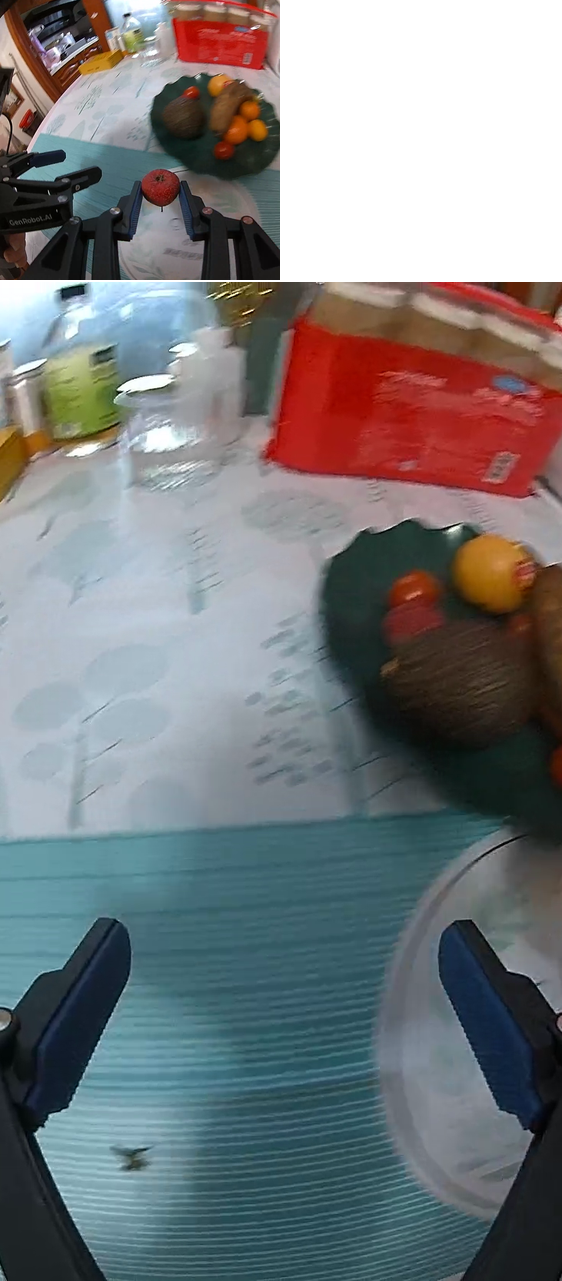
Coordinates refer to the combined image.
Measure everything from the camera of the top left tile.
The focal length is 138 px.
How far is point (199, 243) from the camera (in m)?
0.141
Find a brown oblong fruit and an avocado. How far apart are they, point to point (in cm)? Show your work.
Brown oblong fruit: pixel (225, 109), depth ≈ 15.6 cm
Avocado: pixel (182, 119), depth ≈ 17.5 cm
Offset in the image plane ≈ 5.5 cm
Depth offset = 17.5 - 15.6 = 1.9 cm
Straight-line distance = sqrt(offset in the image plane^2 + depth offset^2) = sqrt(5.5^2 + 1.9^2) = 5.8 cm
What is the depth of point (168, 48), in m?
0.399
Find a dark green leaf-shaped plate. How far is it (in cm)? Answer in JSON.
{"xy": [270, 151], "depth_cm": 16.1}
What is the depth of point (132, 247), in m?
0.150
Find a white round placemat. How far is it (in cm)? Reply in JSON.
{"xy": [233, 200], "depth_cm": 16.1}
